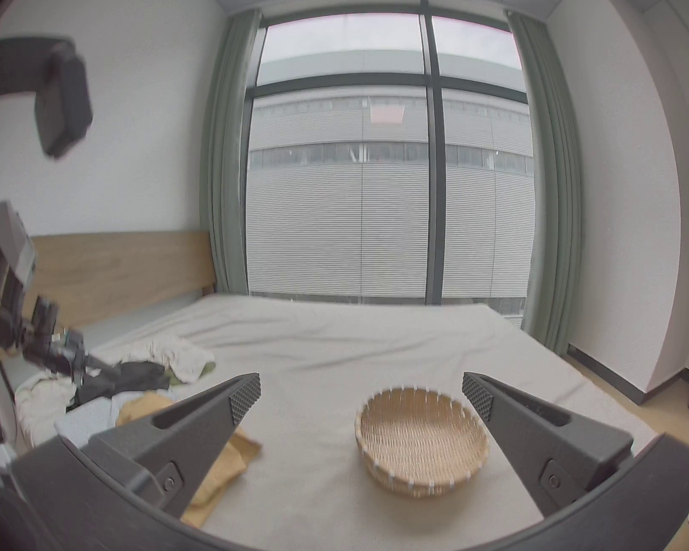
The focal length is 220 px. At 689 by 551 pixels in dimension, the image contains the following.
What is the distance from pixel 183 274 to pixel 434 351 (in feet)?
4.94

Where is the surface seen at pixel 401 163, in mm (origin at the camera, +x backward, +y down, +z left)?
(-1369, -772, -390)

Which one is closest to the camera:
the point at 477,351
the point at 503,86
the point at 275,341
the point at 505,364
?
the point at 505,364

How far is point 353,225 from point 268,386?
3.748ft

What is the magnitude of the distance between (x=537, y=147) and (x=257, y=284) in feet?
7.40

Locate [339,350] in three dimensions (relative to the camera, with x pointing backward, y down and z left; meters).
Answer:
(-0.835, 0.291, 0.024)

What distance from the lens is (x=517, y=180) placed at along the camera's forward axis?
1154mm

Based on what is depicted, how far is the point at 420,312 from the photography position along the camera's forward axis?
1.23 meters

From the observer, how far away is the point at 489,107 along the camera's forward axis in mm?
1102

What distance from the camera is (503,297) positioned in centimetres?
130.1

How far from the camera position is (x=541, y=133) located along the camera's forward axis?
950 mm

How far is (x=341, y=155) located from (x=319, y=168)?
0.603 feet

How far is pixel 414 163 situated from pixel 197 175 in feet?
5.28

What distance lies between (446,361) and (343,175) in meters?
1.30

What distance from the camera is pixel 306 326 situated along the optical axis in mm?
1060

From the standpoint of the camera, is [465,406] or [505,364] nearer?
[465,406]

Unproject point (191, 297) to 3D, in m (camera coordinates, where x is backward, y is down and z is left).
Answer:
(-1.408, 0.168, 1.103)

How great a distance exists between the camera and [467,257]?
1309 mm

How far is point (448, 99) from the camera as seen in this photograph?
1.15 meters

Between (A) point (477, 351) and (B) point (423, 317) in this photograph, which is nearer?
(A) point (477, 351)

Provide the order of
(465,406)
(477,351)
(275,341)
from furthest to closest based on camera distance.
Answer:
(275,341)
(477,351)
(465,406)

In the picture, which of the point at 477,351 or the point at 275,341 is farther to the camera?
the point at 275,341

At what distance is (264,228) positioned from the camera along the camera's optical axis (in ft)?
5.17
